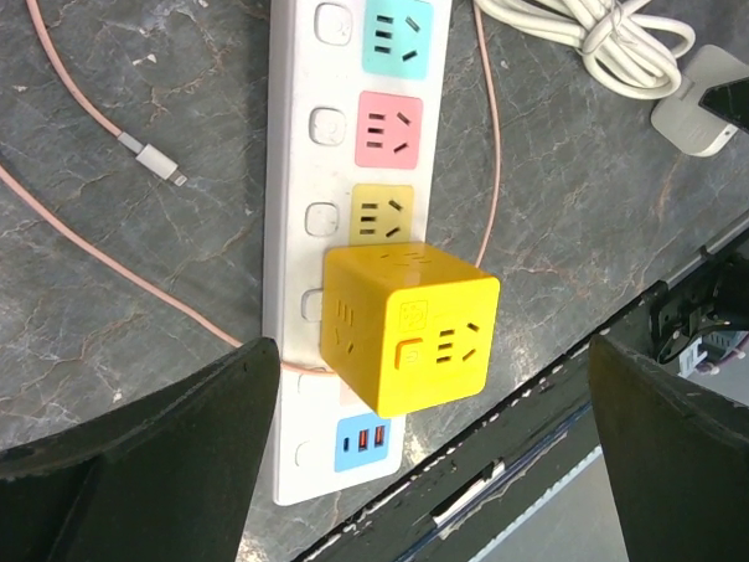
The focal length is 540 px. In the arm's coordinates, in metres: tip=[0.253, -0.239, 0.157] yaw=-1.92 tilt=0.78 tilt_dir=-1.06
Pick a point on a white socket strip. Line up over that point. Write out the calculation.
White socket strip: pixel (339, 57)
Where the gripper would land: (291, 253)
Gap right in the picture ~ 0.027 m
Gap up in the picture ~ 0.083 m
Picture right, in the arm's axes = (cos(yaw), sin(yaw)) = (cos(-1.92), sin(-1.92)) = (-0.342, -0.940)
Picture up, in the arm's axes = (-sin(yaw), cos(yaw)) = (0.940, -0.342)
Move = gap right * picture right + gap up * picture up = 0.027 * (-0.342, -0.940) + 0.083 * (0.940, -0.342) = (0.069, -0.054) m
Target = tip + move = (0.253, -0.239) + (0.069, -0.054) = (0.322, -0.293) m
Length of the move = sqrt(0.069**2 + (-0.054)**2) = 0.088 m
Already lined up (within 0.02 m)? 0.088 >= 0.02, so no
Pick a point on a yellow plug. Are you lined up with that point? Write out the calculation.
Yellow plug: pixel (408, 299)
Where the gripper would land: (291, 253)
Gap right in the picture ~ 0.027 m
Gap up in the picture ~ -0.009 m
Picture right, in the arm's axes = (cos(yaw), sin(yaw)) = (cos(-1.92), sin(-1.92)) = (-0.342, -0.940)
Picture up, in the arm's axes = (-sin(yaw), cos(yaw)) = (0.940, -0.342)
Move = gap right * picture right + gap up * picture up = 0.027 * (-0.342, -0.940) + (-0.009) * (0.940, -0.342) = (-0.018, -0.022) m
Target = tip + move = (0.253, -0.239) + (-0.018, -0.022) = (0.235, -0.261) m
Length of the move = sqrt((-0.018)**2 + (-0.022)**2) = 0.028 m
Lined up (within 0.02 m)? 0.028 >= 0.02, so no
